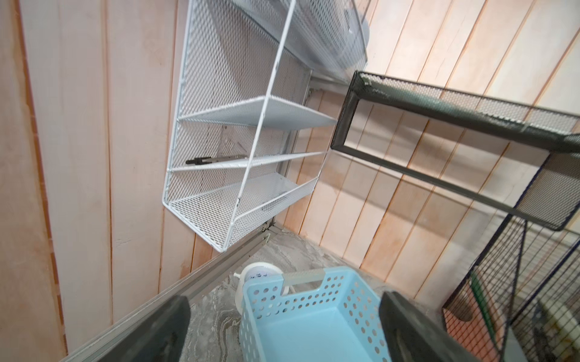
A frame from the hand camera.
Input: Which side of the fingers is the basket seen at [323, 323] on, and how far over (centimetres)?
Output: 6.6 centimetres right
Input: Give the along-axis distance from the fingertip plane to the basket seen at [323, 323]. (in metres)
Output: about 0.146 metres
